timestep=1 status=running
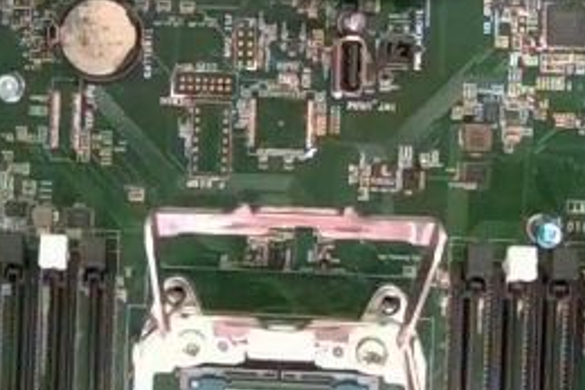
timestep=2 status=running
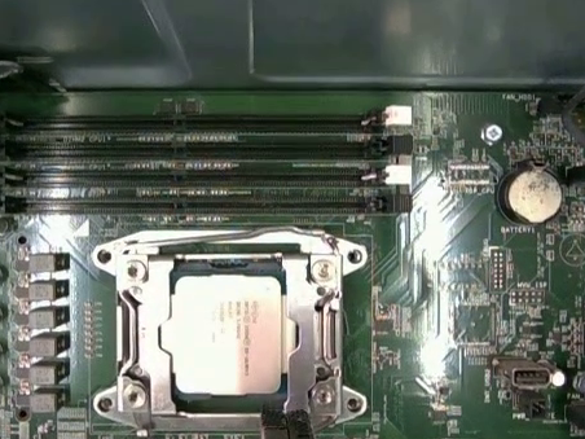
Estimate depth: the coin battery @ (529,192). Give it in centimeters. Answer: 19 centimetres
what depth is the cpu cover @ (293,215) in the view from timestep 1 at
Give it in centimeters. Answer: 23 centimetres
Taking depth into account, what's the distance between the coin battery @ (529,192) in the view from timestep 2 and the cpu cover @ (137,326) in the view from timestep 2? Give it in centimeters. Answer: 15 centimetres
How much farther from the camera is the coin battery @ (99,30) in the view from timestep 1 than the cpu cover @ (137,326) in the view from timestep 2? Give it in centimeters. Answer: 4 centimetres
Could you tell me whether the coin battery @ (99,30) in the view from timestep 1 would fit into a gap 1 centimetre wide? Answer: no
